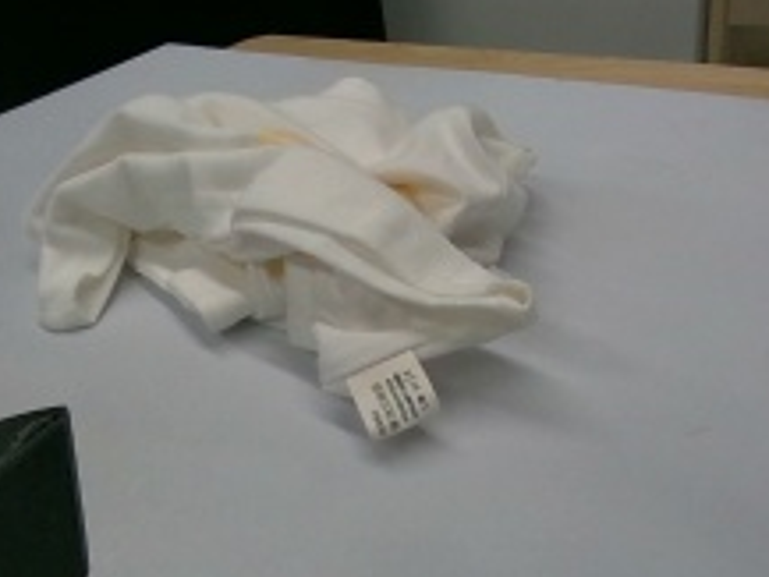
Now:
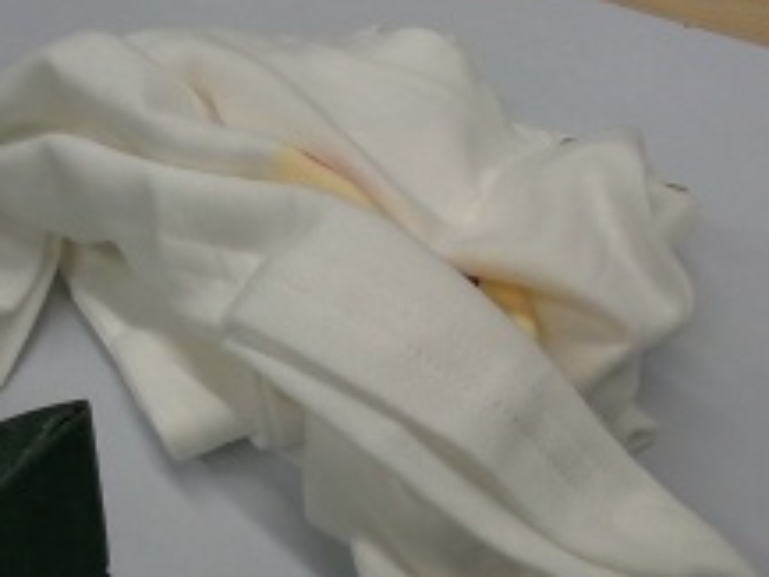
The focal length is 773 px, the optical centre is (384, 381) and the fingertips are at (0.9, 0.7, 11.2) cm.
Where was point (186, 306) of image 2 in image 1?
[209, 231]
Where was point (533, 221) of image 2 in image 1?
[408, 149]
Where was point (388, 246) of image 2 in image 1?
[318, 159]
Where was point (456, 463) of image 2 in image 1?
[359, 252]
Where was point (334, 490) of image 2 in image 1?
[301, 308]
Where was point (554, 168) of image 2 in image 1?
[421, 124]
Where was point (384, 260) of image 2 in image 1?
[316, 164]
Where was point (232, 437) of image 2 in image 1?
[243, 313]
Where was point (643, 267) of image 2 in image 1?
[473, 165]
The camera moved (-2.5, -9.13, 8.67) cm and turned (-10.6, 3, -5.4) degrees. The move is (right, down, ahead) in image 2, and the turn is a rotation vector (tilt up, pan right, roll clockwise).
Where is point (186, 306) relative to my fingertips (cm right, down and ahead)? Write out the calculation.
In image 1: (209, 231)
Lens distortion: small
With the camera's turn undone = (209, 231) rotated by (10.6, -3, 5.4) degrees = (177, 53)
Parallax in y = 53 - 306 = -253 px
Pixels from centre = 53 - 381 = -328 px
Depth = (focal length * move down - pixels from centre * move ahead) / parallax = (773 * (-9.13) - (-328) * 8.67) / (-253) = (-7057.49 - (-2843.76)) / (-253) = -4213.73 / (-253) = 16.7 cm
Right of the camera = (x - centre x) * depth / focal length = (186 - 384) * 16.7 / 773 = -4.3 cm
Down from the camera = (y - centre y) * depth / focal length = (306 - 381) * 16.7 / 773 = -1.6 cm
Offset = (right, down, depth) - fingertips = (-4.3, -1.6, 16.7) - (0.9, 0.7, 11.2) = (-5.2, -2.3, 5.5) cm
Is that point where the fingertips would close? no
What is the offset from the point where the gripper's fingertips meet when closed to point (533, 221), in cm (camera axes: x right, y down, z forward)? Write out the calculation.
In image 1: (408, 149)
Lens distortion: small
With the camera's turn undone = (408, 149) rotated by (10.6, -3, 5.4) degrees = (398, -16)
Parallax in y = -16 - 221 = -237 px
Pixels from centre = -16 - 381 = -397 px
Depth = (focal length * move down - pixels from centre * move ahead) / parallax = (773 * (-9.13) - (-397) * 8.67) / (-237) = (-7057.49 - (-3441.99)) / (-237) = -3615.5 / (-237) = 15.3 cm
Right of the camera = (x - centre x) * depth / focal length = (533 - 384) * 15.3 / 773 = 2.9 cm
Down from the camera = (y - centre y) * depth / focal length = (221 - 381) * 15.3 / 773 = -3.2 cm
Offset = (right, down, depth) - fingertips = (2.9, -3.2, 15.3) - (0.9, 0.7, 11.2) = (2.0, -3.9, 4.1) cm
Is that point where the fingertips would close? no
